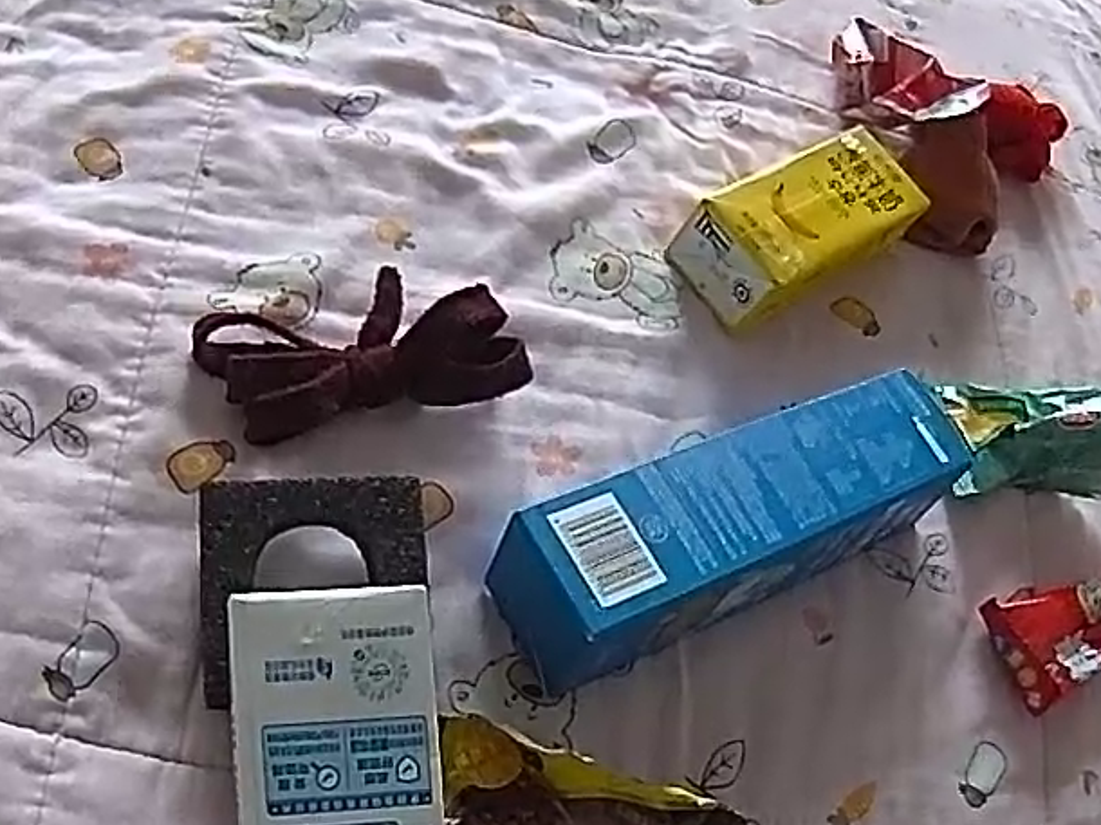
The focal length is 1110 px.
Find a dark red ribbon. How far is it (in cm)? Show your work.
Pixel: (360, 354)
Edge pixels: (218, 380), (508, 319)
Span in pixels = √((508 - 218)² + (380 - 319)²) = 296 px
Real span ≈ 9.8 cm
Depth = focal length · real span / span in pixels = 1110 · 9.8 / 296 = 36.8 cm
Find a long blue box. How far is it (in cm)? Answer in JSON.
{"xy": [731, 526], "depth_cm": 33.8}
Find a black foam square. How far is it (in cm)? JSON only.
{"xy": [316, 535], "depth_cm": 34.8}
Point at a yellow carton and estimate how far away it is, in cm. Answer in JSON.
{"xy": [804, 222], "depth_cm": 41.5}
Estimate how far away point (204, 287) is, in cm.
37.8
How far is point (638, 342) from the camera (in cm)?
41.4
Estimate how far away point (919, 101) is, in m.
0.458
